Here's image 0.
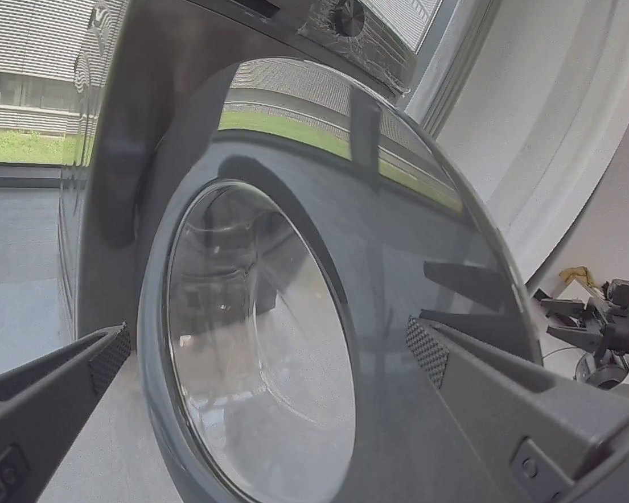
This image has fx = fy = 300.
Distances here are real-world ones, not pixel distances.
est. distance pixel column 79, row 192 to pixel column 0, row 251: 566 millimeters
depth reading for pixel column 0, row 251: 530 millimeters
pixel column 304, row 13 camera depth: 300 millimeters
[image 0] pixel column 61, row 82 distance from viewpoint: 623 millimeters
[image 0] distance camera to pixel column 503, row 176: 2374 millimeters
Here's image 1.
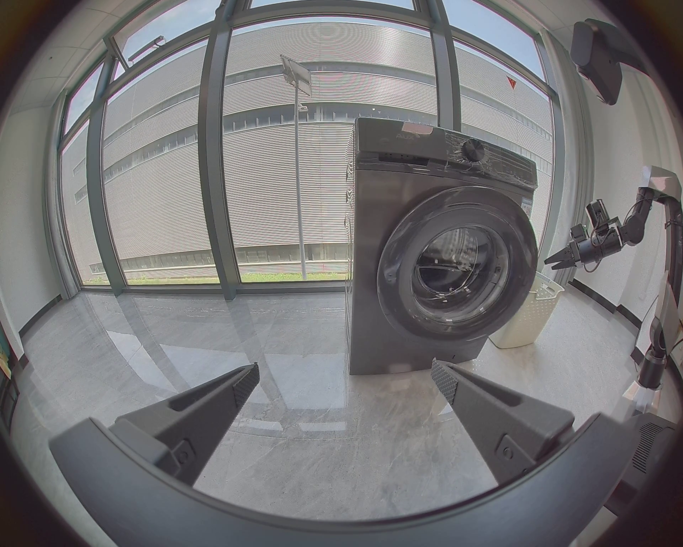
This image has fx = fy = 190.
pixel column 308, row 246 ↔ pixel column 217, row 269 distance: 637 millimeters
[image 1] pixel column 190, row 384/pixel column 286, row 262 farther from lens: pixel column 286, row 262
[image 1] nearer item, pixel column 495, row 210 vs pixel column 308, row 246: pixel column 495, row 210
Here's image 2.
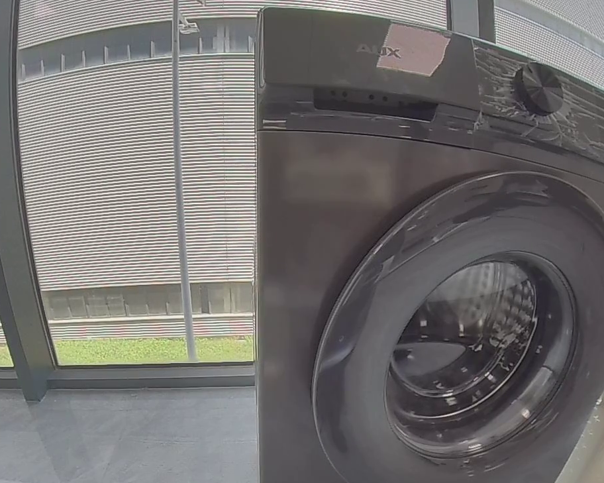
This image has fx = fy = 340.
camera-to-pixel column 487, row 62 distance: 336 millimeters
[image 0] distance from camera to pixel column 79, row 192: 318 millimeters
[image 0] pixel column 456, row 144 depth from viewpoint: 2478 millimeters
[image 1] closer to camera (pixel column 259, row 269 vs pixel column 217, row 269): pixel column 217, row 269
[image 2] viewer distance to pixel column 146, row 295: 1082 millimeters
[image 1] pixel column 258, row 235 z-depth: 1181 millimeters
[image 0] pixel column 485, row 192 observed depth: 2490 millimeters
